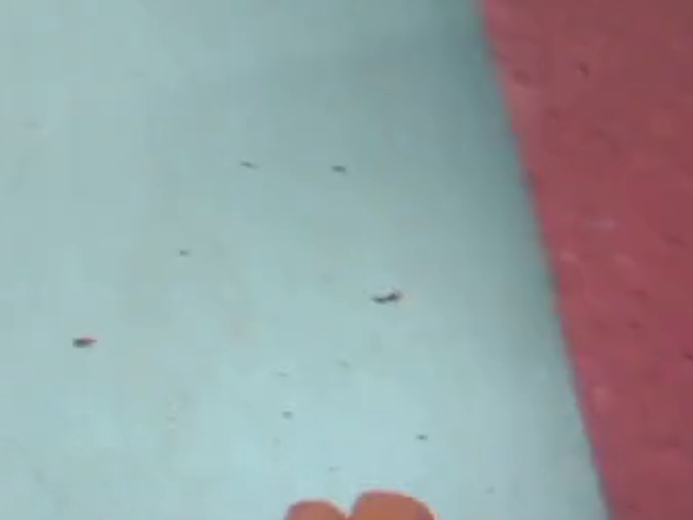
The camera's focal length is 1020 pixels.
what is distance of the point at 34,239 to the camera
about 20.3 cm
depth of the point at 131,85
about 19.2 cm
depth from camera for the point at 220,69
about 18.7 cm
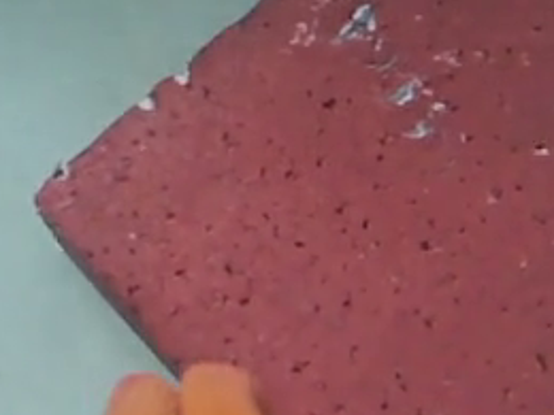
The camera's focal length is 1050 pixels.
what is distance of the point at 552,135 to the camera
about 21.3 cm
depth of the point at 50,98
about 25.9 cm
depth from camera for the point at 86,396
about 24.1 cm
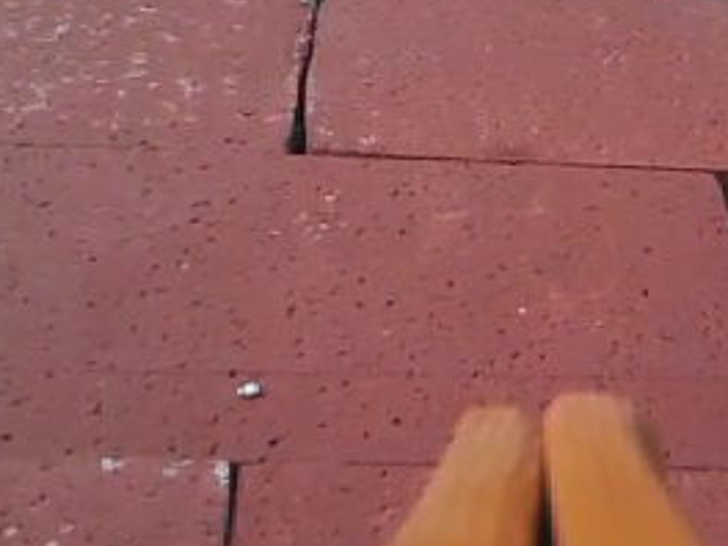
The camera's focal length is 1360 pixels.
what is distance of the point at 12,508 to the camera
about 28.5 cm
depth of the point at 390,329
about 33.4 cm
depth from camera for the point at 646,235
about 36.5 cm
